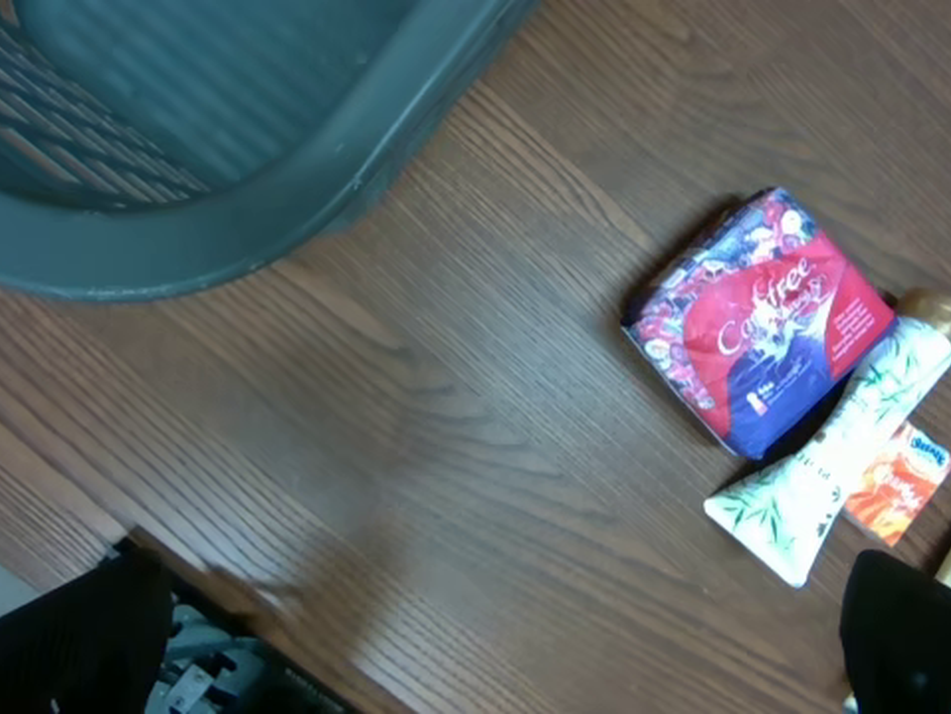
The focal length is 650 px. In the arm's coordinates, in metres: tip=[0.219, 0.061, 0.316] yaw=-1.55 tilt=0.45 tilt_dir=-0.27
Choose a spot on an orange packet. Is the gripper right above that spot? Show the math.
Orange packet: pixel (910, 469)
Going straight down, the gripper lands at: (427, 397)
Offset right in the picture ≈ 0.319 m
Offset up in the picture ≈ -0.046 m
Picture right, in the arm's axes = (cos(yaw), sin(yaw)) = (cos(-1.55), sin(-1.55)) = (0.021, -1.000)
Picture up, in the arm's axes = (-sin(yaw), cos(yaw)) = (1.000, 0.021)
Move = offset right * picture right + offset up * picture up = 0.319 * (0.021, -1.000) + (-0.046) * (1.000, 0.021) = (-0.039, -0.320) m
Goal = tip + move = (0.219, 0.061) + (-0.039, -0.320) = (0.180, -0.259) m
Length of the move = sqrt((-0.039)^2 + (-0.320)^2) = 0.322 m
Lined up (within 0.02 m)? 0.322 >= 0.02, so no
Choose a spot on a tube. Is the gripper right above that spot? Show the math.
Tube: pixel (777, 508)
Going straight down, the gripper lands at: (427, 397)
Offset right in the picture ≈ 0.218 m
Offset up in the picture ≈ -0.067 m
Picture right, in the arm's axes = (cos(yaw), sin(yaw)) = (cos(-1.55), sin(-1.55)) = (0.021, -1.000)
Picture up, in the arm's axes = (-sin(yaw), cos(yaw)) = (1.000, 0.021)
Move = offset right * picture right + offset up * picture up = 0.218 * (0.021, -1.000) + (-0.067) * (1.000, 0.021) = (-0.062, -0.219) m
Goal = tip + move = (0.219, 0.061) + (-0.062, -0.219) = (0.157, -0.158) m
Length of the move = sqrt((-0.062)^2 + (-0.219)^2) = 0.228 m
Lined up (within 0.02 m)? 0.228 >= 0.02, so no
